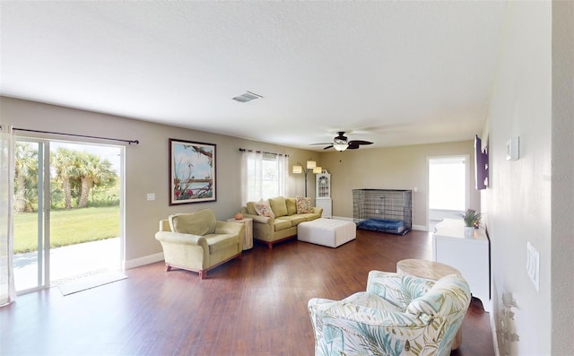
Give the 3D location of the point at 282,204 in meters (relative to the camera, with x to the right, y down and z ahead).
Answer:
(-0.11, 0.68, 6.43)

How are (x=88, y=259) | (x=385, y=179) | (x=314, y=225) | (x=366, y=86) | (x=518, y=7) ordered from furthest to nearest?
(x=385, y=179) > (x=314, y=225) > (x=88, y=259) > (x=366, y=86) > (x=518, y=7)

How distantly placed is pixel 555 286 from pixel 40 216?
4.88 metres

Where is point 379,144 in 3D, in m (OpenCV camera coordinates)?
(2.66, -0.95, 7.02)

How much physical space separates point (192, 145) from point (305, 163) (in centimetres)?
419

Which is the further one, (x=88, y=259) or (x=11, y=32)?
(x=88, y=259)

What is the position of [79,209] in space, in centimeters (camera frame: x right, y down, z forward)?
(-317, 48, 374)

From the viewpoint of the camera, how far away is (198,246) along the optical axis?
3.65 metres

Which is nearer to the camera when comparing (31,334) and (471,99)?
(31,334)

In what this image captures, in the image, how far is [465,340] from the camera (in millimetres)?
2311

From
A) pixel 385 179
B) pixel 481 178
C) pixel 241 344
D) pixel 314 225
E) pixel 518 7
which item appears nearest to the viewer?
pixel 518 7

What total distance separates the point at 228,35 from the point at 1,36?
1.63 metres

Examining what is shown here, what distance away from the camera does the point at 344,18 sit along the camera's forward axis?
5.07 ft

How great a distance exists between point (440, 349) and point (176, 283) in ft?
10.8

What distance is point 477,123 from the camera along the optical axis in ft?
14.1

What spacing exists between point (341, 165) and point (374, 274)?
6.51 m

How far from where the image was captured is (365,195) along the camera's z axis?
7.84 m

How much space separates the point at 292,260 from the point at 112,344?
2.82 metres

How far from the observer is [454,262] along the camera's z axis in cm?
293

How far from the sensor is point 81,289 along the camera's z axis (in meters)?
3.29

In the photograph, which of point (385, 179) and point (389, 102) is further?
point (385, 179)

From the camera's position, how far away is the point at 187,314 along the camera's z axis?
271cm

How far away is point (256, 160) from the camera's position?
6.37 m
